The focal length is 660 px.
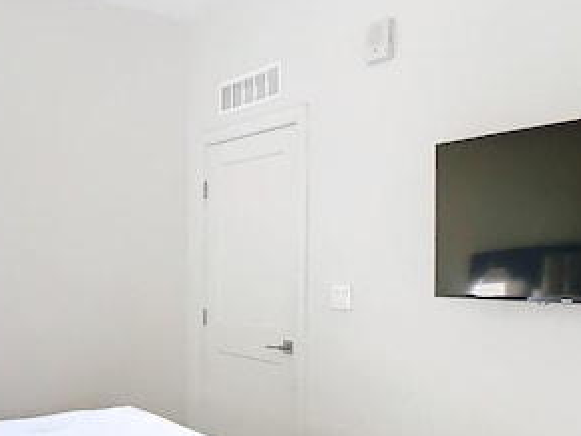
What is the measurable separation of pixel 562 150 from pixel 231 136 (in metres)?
1.93

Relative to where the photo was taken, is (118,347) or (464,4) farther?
(118,347)

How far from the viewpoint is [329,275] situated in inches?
124

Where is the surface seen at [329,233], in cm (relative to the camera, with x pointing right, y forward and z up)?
(17, 315, -8)

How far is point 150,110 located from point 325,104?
1273 mm

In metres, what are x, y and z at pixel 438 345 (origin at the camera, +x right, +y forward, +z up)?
(0.57, 2.68, -0.51)

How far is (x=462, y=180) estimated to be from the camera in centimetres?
252

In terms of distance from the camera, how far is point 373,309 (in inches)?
116

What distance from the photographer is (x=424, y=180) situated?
9.15 feet

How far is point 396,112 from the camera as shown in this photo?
2915mm

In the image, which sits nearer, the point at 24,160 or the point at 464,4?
the point at 464,4

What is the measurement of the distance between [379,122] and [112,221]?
1679 mm

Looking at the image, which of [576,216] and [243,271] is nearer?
[576,216]

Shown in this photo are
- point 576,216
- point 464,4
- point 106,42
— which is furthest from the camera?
point 106,42

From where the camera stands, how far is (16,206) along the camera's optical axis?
11.3ft

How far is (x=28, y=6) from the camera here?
355 cm

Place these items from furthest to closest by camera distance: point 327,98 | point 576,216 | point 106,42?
point 106,42 > point 327,98 > point 576,216

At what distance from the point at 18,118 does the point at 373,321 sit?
84.6 inches

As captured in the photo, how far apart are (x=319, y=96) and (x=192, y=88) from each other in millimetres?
1174

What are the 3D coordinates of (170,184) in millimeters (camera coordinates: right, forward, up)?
(-751, 4042, 204)

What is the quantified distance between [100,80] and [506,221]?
2.46m

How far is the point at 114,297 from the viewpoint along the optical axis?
377 cm

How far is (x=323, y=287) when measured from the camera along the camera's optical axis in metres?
3.16
